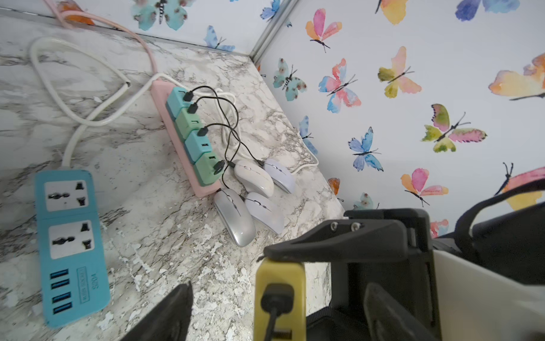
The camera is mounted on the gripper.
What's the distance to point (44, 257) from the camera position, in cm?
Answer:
20.4 cm.
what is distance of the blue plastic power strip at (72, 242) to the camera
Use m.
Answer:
0.221 m.
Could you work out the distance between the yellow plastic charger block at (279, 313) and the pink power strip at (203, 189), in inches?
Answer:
11.7 in.
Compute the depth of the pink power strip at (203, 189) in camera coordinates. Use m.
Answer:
0.357 m.
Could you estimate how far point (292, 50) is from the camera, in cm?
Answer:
73.2 cm.
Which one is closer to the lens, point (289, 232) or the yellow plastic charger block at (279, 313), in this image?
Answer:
The yellow plastic charger block at (279, 313).
